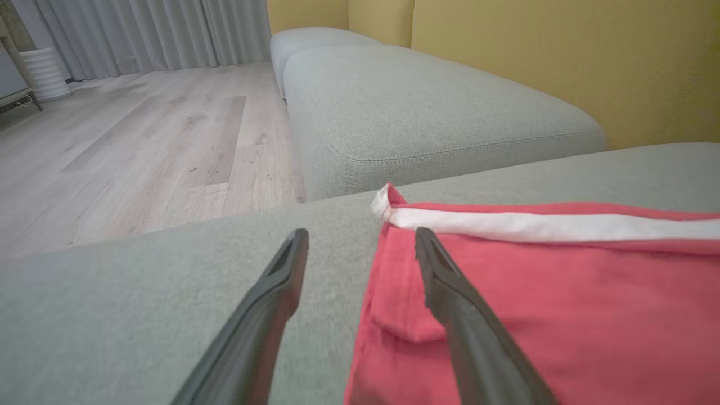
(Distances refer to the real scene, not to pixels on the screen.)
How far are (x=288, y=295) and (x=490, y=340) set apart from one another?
5.5 centimetres

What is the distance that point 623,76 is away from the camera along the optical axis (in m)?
0.503

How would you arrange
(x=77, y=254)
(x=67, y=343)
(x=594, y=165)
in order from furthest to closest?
(x=594, y=165)
(x=77, y=254)
(x=67, y=343)

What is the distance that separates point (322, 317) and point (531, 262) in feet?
0.388

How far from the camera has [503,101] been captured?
1.695ft

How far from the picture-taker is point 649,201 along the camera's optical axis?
22.4 cm

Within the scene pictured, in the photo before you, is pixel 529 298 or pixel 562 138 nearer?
pixel 529 298

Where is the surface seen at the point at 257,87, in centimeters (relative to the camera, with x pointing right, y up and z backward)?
(-78.8, 98.0, -209.0)

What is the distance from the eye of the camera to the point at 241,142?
50.05 inches

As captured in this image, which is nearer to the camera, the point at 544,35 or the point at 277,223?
the point at 277,223

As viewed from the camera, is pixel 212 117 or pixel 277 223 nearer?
pixel 277 223

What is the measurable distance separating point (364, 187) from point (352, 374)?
0.314 m

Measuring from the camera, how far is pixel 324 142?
477 millimetres

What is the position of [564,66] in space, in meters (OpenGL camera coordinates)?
(0.464, 0.339, -0.608)

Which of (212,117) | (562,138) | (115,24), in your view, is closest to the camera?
(562,138)

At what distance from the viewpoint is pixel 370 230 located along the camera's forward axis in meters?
0.208

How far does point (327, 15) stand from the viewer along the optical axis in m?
2.165

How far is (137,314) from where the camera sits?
0.154 meters

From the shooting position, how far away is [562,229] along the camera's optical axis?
0.159 metres

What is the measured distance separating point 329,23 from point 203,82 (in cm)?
115.5

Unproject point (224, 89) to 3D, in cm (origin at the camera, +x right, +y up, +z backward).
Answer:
(-104.1, 96.6, -207.7)

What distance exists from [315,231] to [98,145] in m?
1.699

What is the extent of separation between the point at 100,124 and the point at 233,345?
7.063 ft
